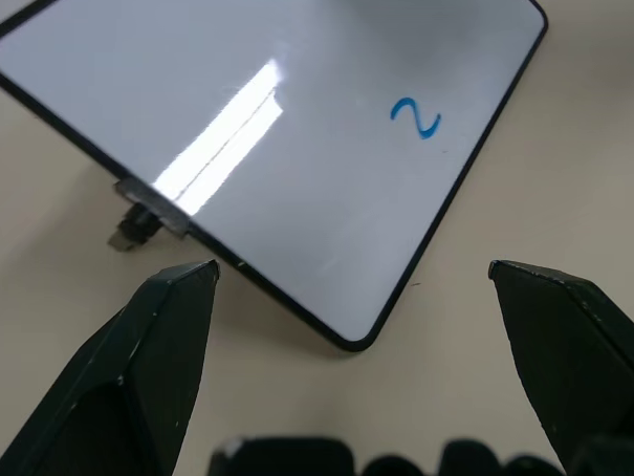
From where the camera sits, does the point at [302, 114] lie nearer than the point at [148, 442]? True or false? Answer: false
Which sits in front relative to the camera, the point at [266, 100] or the point at [493, 115]? Answer: the point at [266, 100]
Can you tell how far the point at [357, 364] is from the camera? Round it. Answer: 0.20 m
How far from the camera would you say the point at [416, 301] is? Round it. Answer: 0.21 m
I'd like the distance from the camera to the point at [362, 84]. Round it. Answer: 0.22 m
how far is it the point at [148, 442] to the point at [357, 364]
Round it. Answer: 0.15 m
